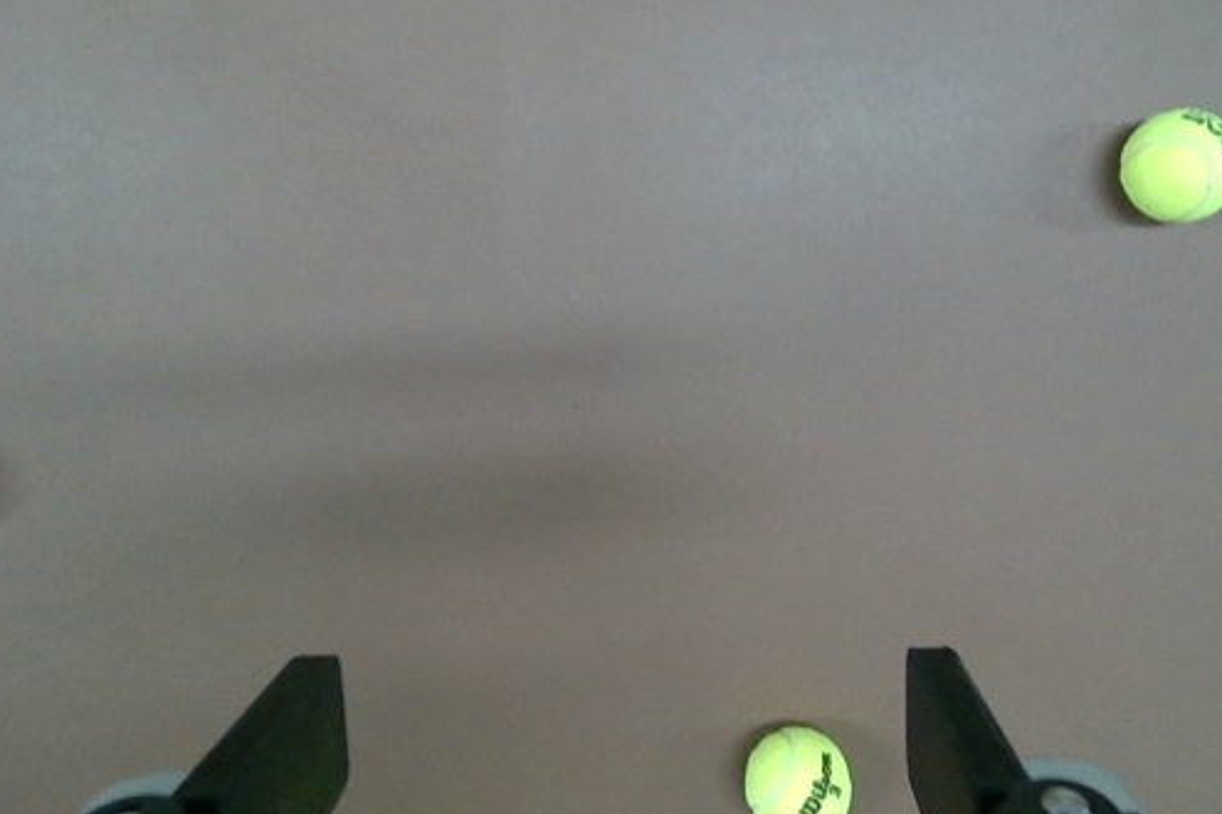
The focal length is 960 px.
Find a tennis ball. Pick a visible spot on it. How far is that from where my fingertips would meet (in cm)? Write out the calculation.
Where the fingertips would meet: pixel (626, 664), depth ≈ 16.4 cm
Tennis ball: pixel (1181, 176), depth ≈ 55.0 cm
Ahead = object depth - fingertip depth = 55.0 - 16.4 = 38.6 cm
Right of the fingertips ≈ 29.6 cm
Down from the fingertips ≈ -14.1 cm
Straight-line distance = √(ahead² + right² + down²) = √(38.6² + 29.6² + (-14.1)²) = 50.6 cm
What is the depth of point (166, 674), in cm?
64.2
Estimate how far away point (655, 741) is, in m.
0.65
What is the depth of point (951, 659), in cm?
16.3
